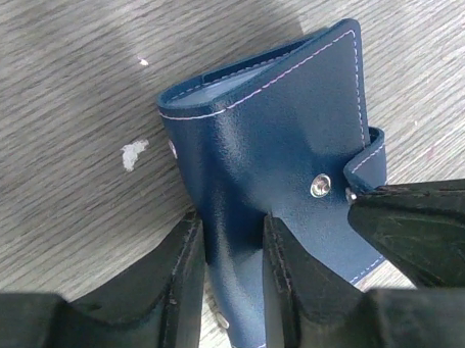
Relative to the end effector, the metal snap stud near (320, 187) falls on the right.
The horizontal offset in the image from the tool tip to the card holder near (278, 146) is 1.6cm right.
